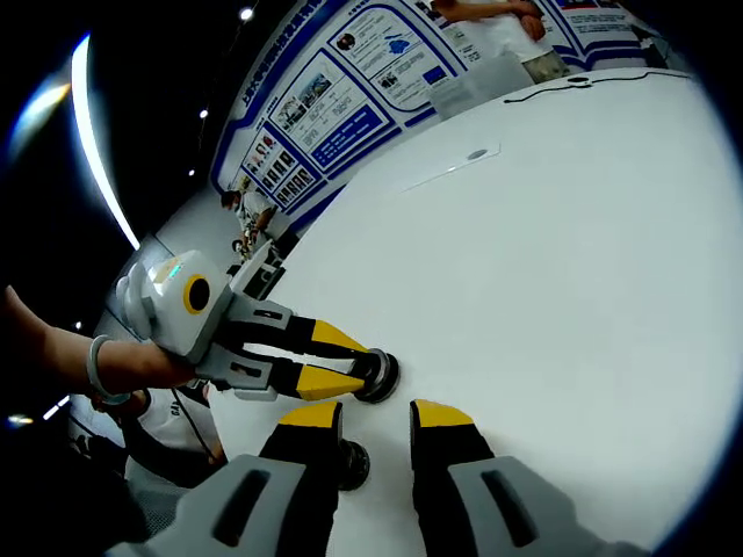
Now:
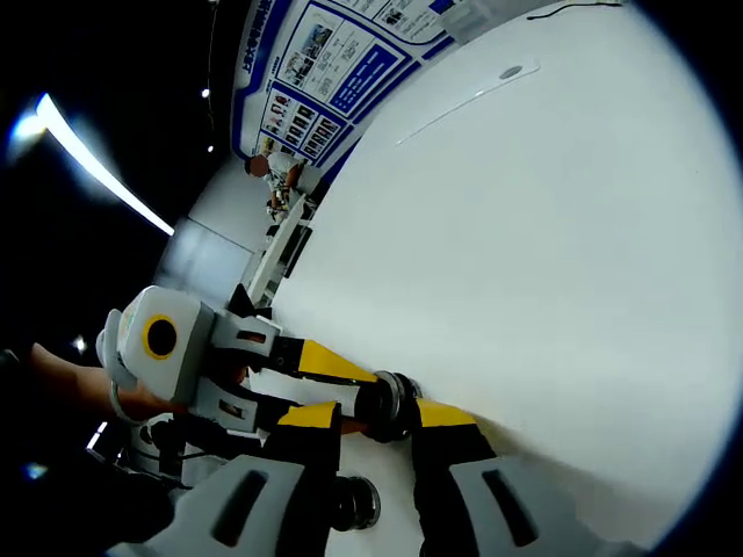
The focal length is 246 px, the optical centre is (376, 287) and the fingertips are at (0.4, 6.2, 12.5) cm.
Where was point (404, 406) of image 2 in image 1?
[389, 376]
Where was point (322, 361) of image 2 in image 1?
[330, 335]
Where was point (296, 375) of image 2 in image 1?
[303, 350]
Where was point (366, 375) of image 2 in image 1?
[362, 348]
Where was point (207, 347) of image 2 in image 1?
[222, 319]
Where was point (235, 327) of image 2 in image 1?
[251, 306]
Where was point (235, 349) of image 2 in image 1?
[252, 323]
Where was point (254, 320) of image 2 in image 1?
[269, 303]
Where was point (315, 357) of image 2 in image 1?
[324, 332]
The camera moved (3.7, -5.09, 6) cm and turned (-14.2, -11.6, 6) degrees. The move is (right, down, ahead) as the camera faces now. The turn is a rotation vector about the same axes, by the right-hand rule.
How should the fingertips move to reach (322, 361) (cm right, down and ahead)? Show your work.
Match in image 1: (330, 335)
Lens distortion: small
With the camera's turn undone = (330, 335) rotated by (14.2, 11.6, -6) degrees = (383, 275)
Disparity in y = 275 - 361 = -86 px
Pixels from centre = 275 - 287 = -12 px
Depth = (focal length × move down - pixels from centre × move ahead) / disparity = (246 × (-5.09) - (-12) × 6) / (-86) = (-1252.14 - (-72)) / (-86) = -1180.14 / (-86) = 13.7 cm
Right of the camera ≈ -3.1 cm
Down from the camera ≈ 4.3 cm
From the fingertips = (right, down, depth) - fingertips = (-3.1, 4.3, 13.7) - (0.4, 6.2, 12.5) = (-3.5, -1.9, 1.2) cm
Would the fingertips close on that exact spot? no
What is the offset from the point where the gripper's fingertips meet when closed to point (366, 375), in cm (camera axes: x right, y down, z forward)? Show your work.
Match in image 1: (362, 348)
Lens distortion: small
With the camera's turn undone = (362, 348) rotated by (14.2, 11.6, -6) degrees = (415, 285)
Disparity in y = 285 - 375 = -90 px
Pixels from centre = 285 - 287 = -2 px
Depth = (focal length × move down - pixels from centre × move ahead) / disparity = (246 × (-5.09) - (-2) × 6) / (-90) = (-1252.14 - (-12)) / (-90) = -1240.14 / (-90) = 13.8 cm
Right of the camera ≈ -0.6 cm
Down from the camera ≈ 5.2 cm
From the fingertips = (right, down, depth) - fingertips = (-0.6, 5.2, 13.8) - (0.4, 6.2, 12.5) = (-1.0, -1.0, 1.3) cm
Would the fingertips close on that exact spot? maybe
